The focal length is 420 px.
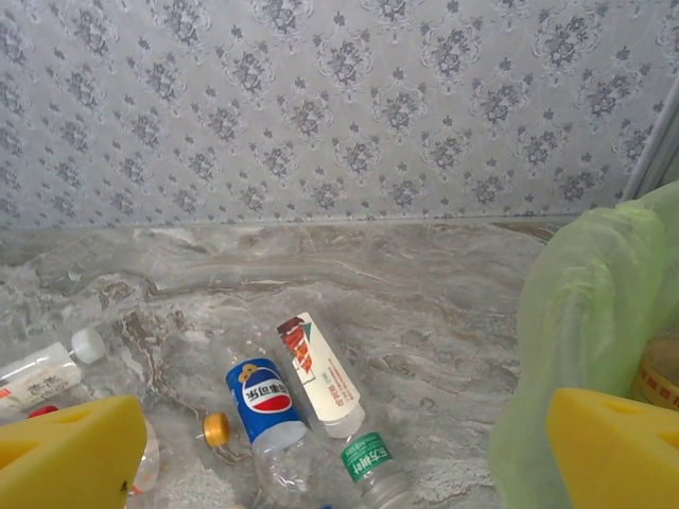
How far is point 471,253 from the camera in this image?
548 millimetres

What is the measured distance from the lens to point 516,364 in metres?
0.439

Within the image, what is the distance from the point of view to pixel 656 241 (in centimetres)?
19.5

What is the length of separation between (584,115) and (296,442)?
0.477 metres

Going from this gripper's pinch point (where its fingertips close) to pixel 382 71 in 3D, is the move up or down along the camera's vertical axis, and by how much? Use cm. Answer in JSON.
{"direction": "up", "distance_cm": 24.5}

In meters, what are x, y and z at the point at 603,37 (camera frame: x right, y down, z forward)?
(0.267, -0.221, 0.417)

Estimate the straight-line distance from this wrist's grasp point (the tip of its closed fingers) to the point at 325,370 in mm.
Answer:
314

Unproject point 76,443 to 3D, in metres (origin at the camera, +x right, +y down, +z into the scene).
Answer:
(-0.046, 0.033, 0.072)

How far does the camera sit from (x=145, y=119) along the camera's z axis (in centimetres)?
55.5

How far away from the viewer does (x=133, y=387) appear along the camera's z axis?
49.1 centimetres

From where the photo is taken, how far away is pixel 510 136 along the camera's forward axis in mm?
511

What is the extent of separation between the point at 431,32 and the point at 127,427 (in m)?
0.461

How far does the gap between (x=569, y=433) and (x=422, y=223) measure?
1.722ft

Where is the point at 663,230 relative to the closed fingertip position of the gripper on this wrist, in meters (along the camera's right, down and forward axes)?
(0.153, -0.047, 0.103)

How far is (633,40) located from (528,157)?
0.157 meters

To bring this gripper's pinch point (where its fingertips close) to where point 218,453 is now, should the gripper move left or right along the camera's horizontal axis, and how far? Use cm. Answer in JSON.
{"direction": "left", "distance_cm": 12.8}

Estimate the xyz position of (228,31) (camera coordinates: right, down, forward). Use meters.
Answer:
(-0.125, -0.249, 0.457)

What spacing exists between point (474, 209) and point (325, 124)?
0.249 m

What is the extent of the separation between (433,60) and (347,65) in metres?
0.096

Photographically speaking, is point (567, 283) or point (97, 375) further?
point (97, 375)

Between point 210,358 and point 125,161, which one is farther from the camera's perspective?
point 125,161

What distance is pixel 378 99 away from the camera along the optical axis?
1.625 ft

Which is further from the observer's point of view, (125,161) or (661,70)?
(125,161)

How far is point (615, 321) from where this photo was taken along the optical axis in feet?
0.623

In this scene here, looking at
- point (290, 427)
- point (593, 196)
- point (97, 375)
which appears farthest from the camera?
point (593, 196)

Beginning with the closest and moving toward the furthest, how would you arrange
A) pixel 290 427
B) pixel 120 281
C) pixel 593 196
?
pixel 290 427
pixel 593 196
pixel 120 281

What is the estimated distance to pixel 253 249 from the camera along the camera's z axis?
0.616 metres
